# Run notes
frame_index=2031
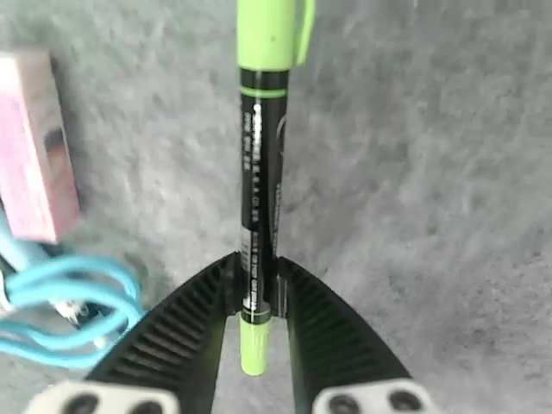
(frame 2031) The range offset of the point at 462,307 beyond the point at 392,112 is three centimetres.
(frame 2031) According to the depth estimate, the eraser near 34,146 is twelve centimetres from the camera.
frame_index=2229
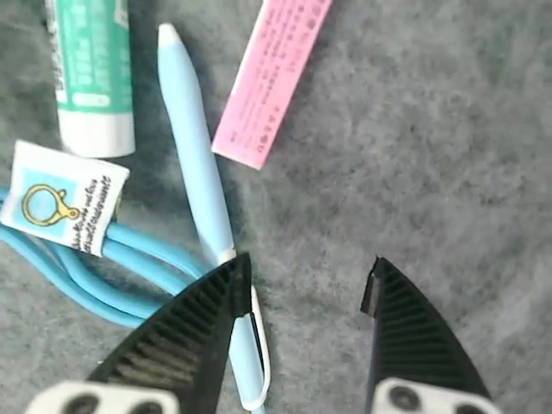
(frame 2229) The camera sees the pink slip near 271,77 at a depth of ten centimetres.
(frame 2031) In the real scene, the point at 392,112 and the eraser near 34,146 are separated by eleven centimetres, point to point.
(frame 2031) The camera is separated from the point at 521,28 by eleven centimetres.
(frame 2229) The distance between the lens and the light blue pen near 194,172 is twelve centimetres.
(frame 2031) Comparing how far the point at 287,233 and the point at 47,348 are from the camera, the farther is the point at 47,348.
